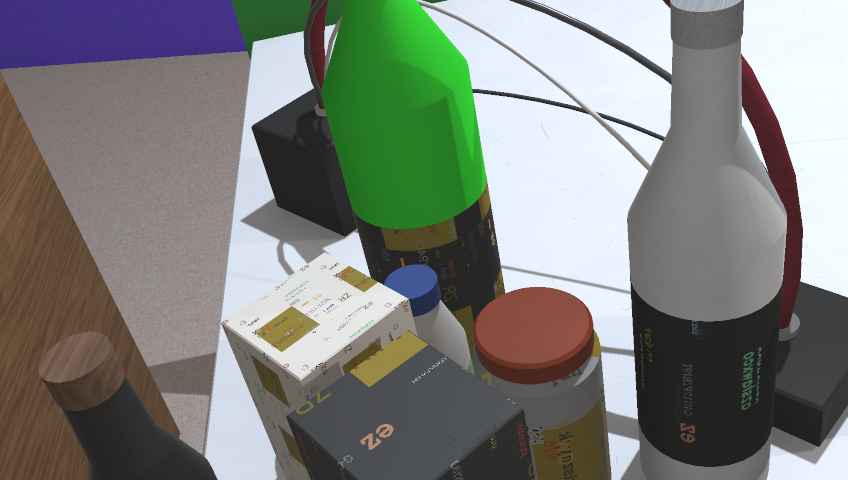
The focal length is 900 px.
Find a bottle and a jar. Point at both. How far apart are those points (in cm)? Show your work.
Bottle: pixel (706, 268), depth ~ 42.3 cm
Jar: pixel (548, 378), depth ~ 46.5 cm
Difference in the image plane ~ 8.9 cm
Depth difference = 46.5 - 42.3 = 4.2 cm
Total distance = sqrt(difference in the image plane**2 + depth difference**2) = sqrt(8.9**2 + 4.2**2) = 9.8 cm
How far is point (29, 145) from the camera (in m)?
1.28
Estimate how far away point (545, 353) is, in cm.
46.5
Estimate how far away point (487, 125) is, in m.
0.94
